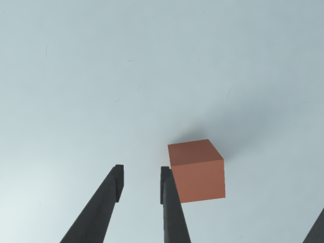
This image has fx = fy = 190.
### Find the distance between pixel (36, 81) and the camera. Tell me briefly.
Roughly 22.5 cm.

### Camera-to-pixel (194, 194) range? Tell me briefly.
20.2 cm.

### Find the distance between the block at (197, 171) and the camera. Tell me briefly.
19.5 cm or so.

